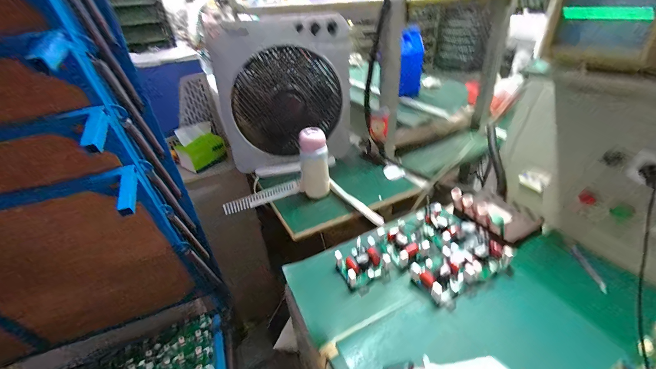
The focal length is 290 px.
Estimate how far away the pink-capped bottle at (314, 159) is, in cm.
74.2
